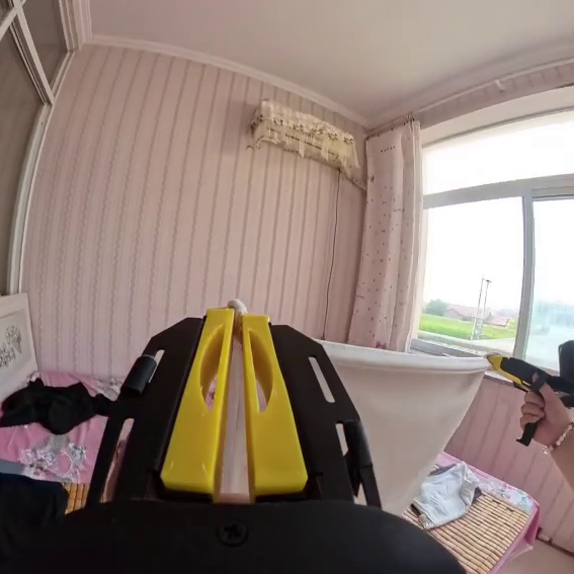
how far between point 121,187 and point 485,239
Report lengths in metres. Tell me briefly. My estimate is 2.98 m.
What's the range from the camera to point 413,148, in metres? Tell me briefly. Roughly 2.45 m from the viewpoint.
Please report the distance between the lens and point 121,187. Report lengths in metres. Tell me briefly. 1.80 m or so.
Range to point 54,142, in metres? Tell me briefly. About 1.49 m.
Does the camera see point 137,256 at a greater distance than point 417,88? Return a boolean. false
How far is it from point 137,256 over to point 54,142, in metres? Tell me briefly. Roughly 1.12 m.
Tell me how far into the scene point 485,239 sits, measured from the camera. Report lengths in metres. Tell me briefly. That's 2.20 m.
